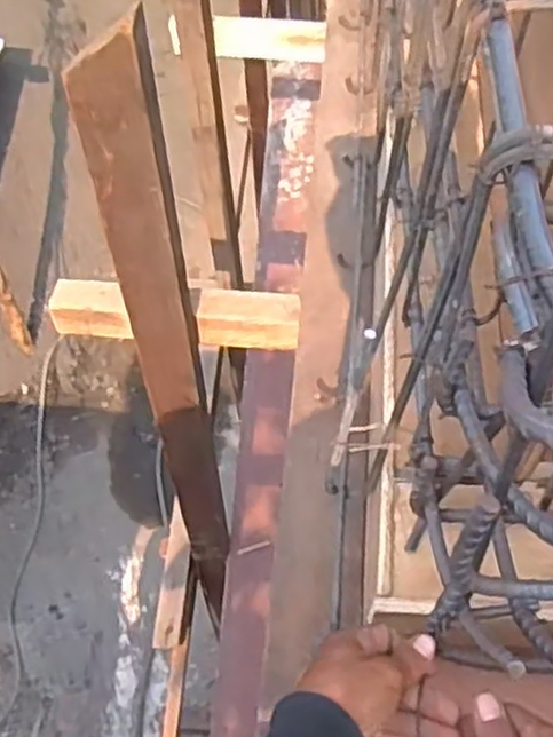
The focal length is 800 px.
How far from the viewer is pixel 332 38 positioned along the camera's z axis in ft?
3.79

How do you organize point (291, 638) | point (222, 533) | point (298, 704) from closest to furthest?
point (298, 704)
point (291, 638)
point (222, 533)

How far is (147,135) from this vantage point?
0.73 metres

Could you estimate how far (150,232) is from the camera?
0.83 meters

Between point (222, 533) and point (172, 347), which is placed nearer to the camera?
point (172, 347)

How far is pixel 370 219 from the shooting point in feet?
2.97

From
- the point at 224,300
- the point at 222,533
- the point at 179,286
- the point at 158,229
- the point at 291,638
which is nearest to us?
the point at 291,638

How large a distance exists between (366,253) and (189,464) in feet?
1.82

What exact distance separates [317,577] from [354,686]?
0.27 m

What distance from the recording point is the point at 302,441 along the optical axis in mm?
799

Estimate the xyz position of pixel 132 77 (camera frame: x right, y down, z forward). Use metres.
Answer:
(-0.123, -0.250, 0.684)

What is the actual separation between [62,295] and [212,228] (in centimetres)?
67.9

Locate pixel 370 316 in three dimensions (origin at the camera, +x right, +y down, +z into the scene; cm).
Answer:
(10.0, -5.6, 85.1)

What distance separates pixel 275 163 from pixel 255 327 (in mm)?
1159

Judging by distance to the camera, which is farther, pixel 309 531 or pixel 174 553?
pixel 174 553

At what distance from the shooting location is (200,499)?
1.44 m

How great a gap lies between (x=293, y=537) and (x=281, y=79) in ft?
5.77

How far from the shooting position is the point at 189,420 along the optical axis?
1147 mm

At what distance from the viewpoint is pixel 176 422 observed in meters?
1.16

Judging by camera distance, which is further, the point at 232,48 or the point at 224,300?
the point at 232,48

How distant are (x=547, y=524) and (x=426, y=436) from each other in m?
0.22

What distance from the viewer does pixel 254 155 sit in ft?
7.22

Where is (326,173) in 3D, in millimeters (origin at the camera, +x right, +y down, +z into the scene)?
(64, -249, 1011)
